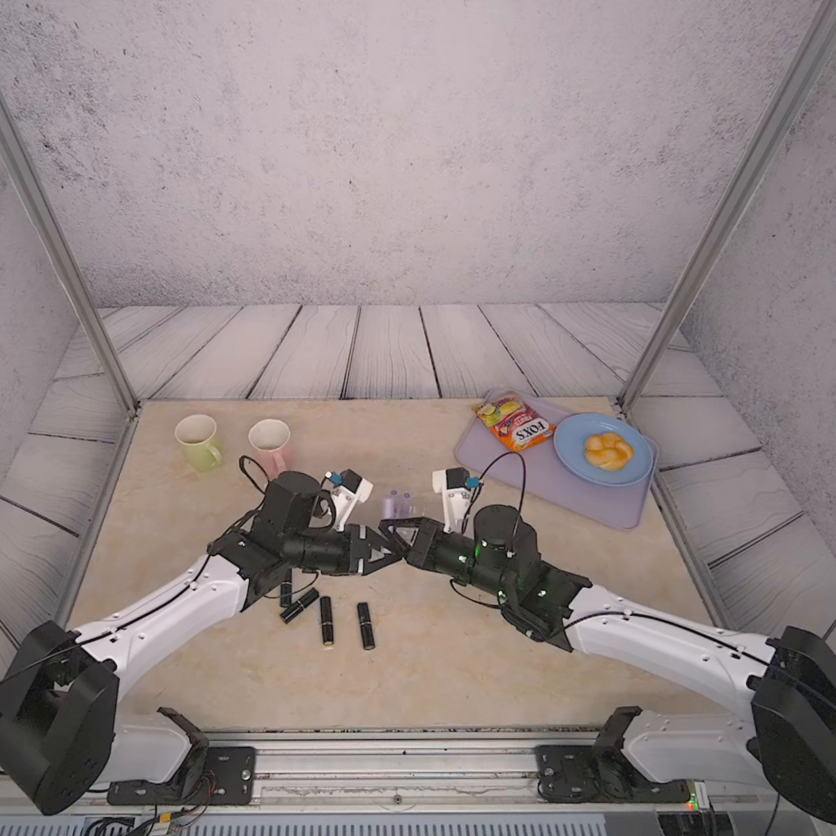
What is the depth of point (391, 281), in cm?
103.8
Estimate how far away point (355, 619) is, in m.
0.894
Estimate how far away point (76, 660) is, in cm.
45.0
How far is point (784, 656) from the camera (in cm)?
46.8
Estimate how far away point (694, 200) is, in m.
0.918
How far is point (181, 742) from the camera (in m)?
0.626
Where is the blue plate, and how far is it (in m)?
(605, 451), 1.083 m
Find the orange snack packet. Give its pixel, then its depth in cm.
(512, 421), 114.8 cm
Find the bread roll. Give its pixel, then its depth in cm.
(608, 451), 108.9 cm
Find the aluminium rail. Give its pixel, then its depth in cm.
(297, 775), 75.9 cm
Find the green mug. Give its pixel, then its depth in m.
(193, 432), 1.069 m
